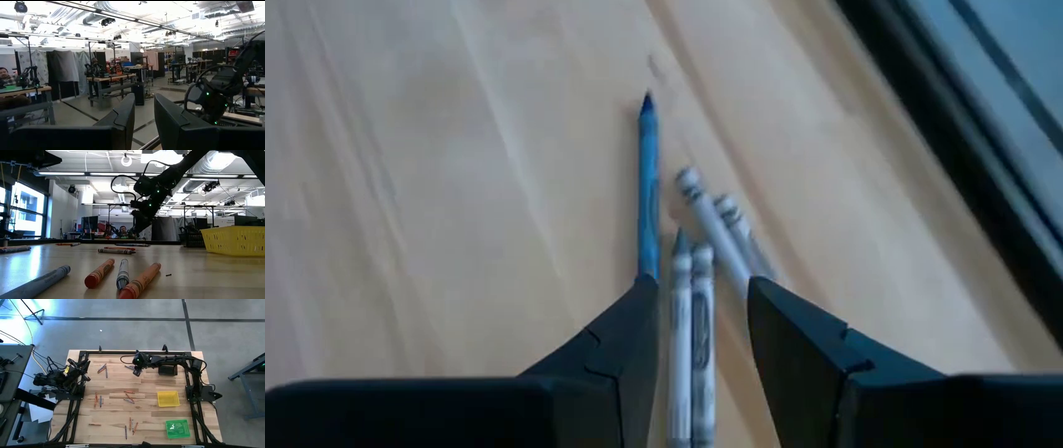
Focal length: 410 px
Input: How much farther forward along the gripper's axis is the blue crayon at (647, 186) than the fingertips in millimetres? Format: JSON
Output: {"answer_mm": 69}
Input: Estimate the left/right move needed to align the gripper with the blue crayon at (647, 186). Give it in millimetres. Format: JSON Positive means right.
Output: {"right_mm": -21}
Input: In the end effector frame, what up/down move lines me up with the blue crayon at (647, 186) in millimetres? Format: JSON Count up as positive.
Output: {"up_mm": 10}
